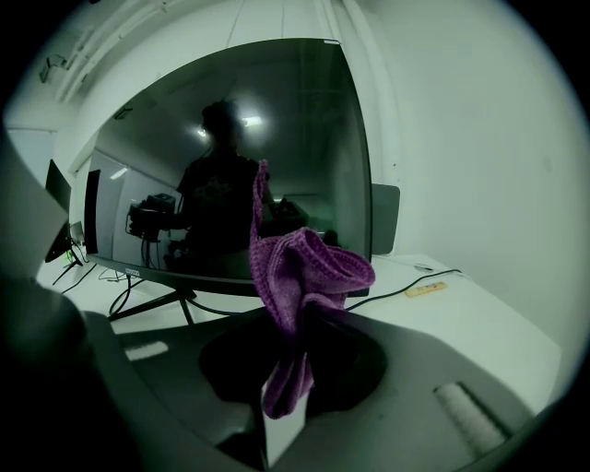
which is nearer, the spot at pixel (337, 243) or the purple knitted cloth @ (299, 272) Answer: the purple knitted cloth @ (299, 272)
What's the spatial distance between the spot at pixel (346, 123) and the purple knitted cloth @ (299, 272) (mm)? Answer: 145 millimetres
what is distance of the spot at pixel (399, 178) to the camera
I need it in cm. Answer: 45.5 centimetres
